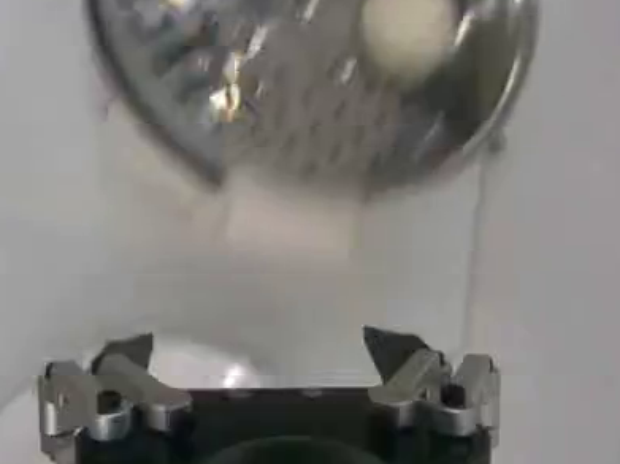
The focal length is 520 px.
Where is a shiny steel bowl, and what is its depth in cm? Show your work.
Location: (251, 94)
Edge pixels: (102, 58), (530, 58)
Size in pixels = 530 − 102 = 428 px
Actual size ≈ 27.4 cm
Depth = focal length × actual size ÷ size in pixels = 520 × 27.4 ÷ 428 = 33.3 cm
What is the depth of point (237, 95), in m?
0.351
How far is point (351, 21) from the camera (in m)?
0.384
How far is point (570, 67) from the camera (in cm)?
53.3
